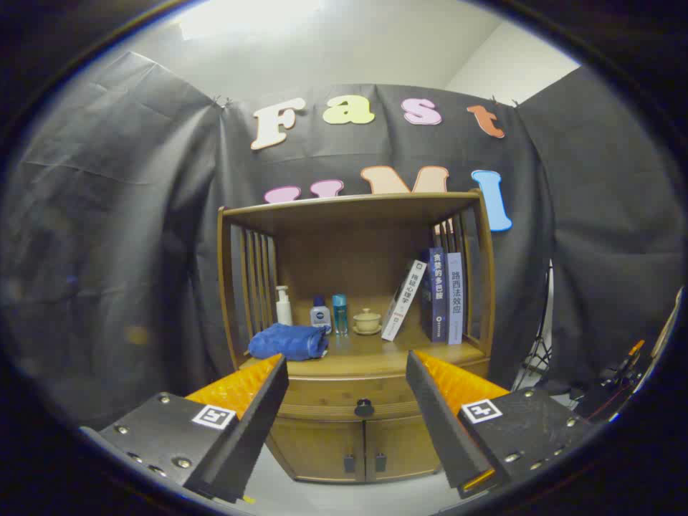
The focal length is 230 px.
Quick one: the dark knob located at (364, 408) nearer the lens than the point at (368, 322)? Yes or no?
yes
Quick one: the point at (529, 378) nearer the lens than the point at (173, 212)? Yes or no?
no
Quick one: the point at (453, 352) nearer the lens than the point at (493, 367)? Yes or no?
yes
Quick one: the point at (409, 335) nearer the lens than the point at (307, 297)? Yes or no?
yes
